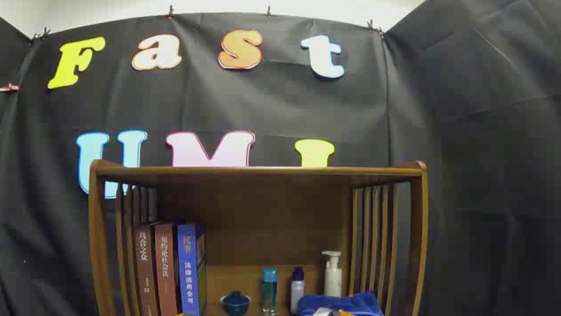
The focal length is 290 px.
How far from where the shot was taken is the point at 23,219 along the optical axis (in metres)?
0.829

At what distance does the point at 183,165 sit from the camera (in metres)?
1.007

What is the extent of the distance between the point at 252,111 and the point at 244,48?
37.5 cm

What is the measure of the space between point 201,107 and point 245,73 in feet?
0.845

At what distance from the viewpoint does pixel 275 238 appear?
0.741m

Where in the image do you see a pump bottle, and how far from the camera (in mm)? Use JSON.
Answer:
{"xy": [333, 273], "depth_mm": 653}

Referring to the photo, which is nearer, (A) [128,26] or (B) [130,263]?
(B) [130,263]

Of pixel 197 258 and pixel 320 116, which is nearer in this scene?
pixel 197 258

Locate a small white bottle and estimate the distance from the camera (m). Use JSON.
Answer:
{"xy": [297, 290], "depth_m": 0.627}

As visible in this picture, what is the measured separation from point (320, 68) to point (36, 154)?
4.290 feet

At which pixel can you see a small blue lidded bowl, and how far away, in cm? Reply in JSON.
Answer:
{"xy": [235, 303], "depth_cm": 59.4}

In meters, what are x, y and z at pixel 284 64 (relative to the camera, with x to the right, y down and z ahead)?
(0.022, -0.476, 1.216)

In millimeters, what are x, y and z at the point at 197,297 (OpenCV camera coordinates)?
(-178, 343, 539)

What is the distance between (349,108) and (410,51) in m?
0.505

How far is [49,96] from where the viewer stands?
982 mm

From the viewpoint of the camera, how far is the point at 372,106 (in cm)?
123.4

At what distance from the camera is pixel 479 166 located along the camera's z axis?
0.855m

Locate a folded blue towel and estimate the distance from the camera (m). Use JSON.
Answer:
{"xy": [361, 305], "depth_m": 0.519}

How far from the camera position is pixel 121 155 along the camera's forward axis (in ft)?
3.237

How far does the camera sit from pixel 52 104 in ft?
3.203

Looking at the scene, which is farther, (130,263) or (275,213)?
(275,213)
